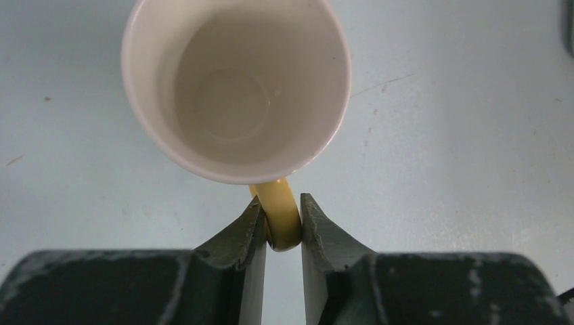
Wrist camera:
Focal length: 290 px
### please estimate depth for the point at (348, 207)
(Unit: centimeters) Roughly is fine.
Depth: 25 cm.

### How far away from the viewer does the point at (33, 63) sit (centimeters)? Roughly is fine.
It's about 17 cm away.

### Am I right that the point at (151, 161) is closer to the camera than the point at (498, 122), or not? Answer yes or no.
Yes

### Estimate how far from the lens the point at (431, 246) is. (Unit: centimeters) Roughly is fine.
It's 28 cm away.

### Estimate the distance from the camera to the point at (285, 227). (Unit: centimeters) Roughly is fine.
About 12 cm.

